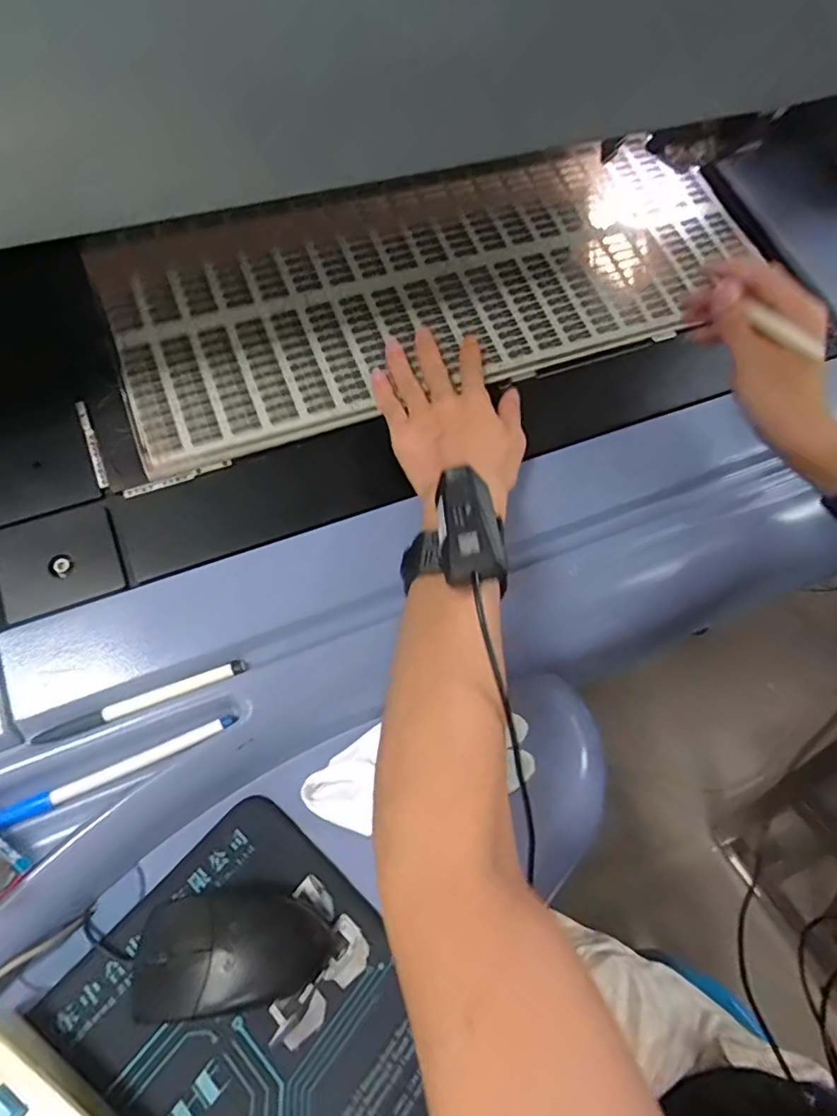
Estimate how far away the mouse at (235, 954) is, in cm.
32.6
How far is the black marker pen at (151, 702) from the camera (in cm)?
37.1
